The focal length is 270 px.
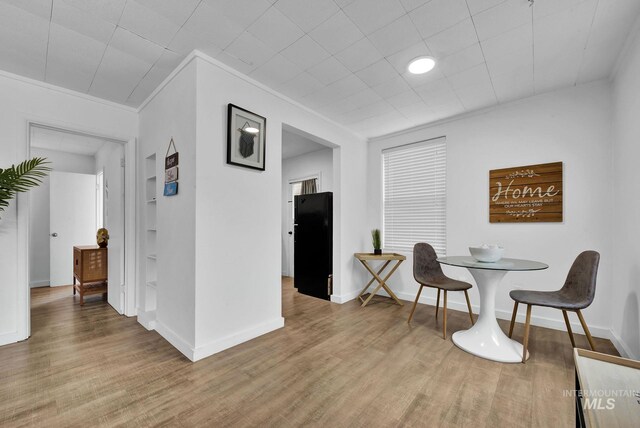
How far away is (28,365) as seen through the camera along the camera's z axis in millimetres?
2164

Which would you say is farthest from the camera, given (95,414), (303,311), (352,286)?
(352,286)

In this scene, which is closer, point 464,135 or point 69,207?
point 464,135

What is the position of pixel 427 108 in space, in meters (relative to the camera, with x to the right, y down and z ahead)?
(1.36, -1.34, 3.41)

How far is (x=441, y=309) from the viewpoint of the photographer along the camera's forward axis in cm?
364

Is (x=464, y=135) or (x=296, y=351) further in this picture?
(x=464, y=135)

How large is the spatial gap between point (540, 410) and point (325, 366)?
142cm

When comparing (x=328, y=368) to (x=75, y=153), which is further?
(x=75, y=153)

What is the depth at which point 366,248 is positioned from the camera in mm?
4555

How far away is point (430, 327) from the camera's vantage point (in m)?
3.01

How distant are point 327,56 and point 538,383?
306 cm

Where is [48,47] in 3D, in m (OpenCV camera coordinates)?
(-2.19, -1.34, 2.17)

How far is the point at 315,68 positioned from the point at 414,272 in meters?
2.47

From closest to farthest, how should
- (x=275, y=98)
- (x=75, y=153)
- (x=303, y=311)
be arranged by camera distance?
1. (x=275, y=98)
2. (x=303, y=311)
3. (x=75, y=153)

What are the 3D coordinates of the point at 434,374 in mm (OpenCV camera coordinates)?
(884, 1240, 2084)

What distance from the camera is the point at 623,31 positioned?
204 cm

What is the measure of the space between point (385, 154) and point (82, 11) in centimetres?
381

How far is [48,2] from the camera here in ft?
5.75

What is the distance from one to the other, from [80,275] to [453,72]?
5335 mm

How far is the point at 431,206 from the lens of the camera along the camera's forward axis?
3975mm

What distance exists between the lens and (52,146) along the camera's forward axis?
4.89m

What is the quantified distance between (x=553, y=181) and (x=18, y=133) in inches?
216

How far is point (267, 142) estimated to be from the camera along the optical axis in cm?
292
